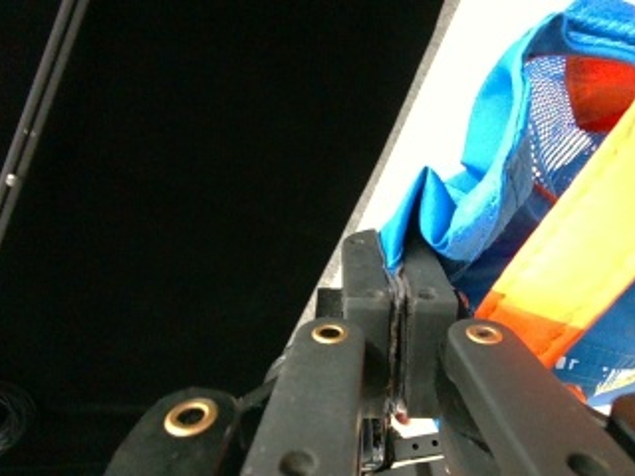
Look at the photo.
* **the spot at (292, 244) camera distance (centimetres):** 134.8
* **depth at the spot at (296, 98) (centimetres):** 116.3
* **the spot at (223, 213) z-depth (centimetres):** 121.3
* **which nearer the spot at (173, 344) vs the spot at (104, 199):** spot at (104, 199)
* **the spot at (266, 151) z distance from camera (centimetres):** 119.1
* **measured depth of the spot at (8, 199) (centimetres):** 95.2
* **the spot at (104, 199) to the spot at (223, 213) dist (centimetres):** 29.2
